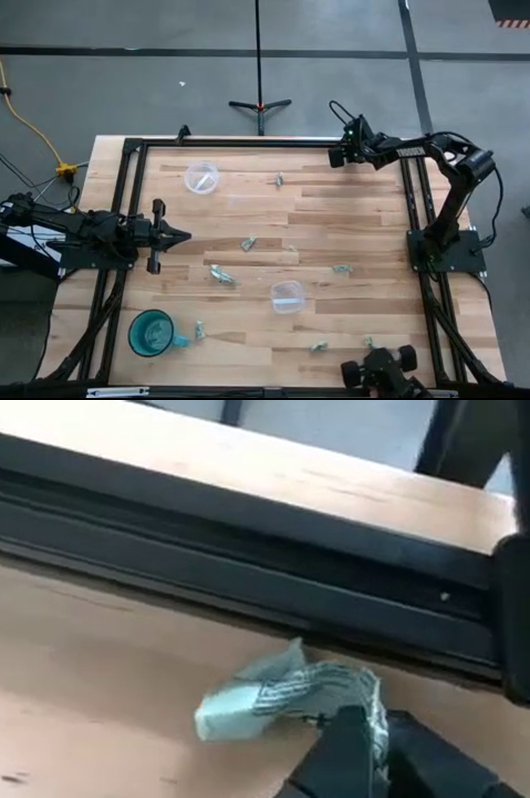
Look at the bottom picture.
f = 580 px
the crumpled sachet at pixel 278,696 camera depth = 103 mm.
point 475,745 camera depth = 105 mm.
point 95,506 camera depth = 114 mm.
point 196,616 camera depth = 119 mm.
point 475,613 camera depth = 99 mm.
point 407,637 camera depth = 100 mm.
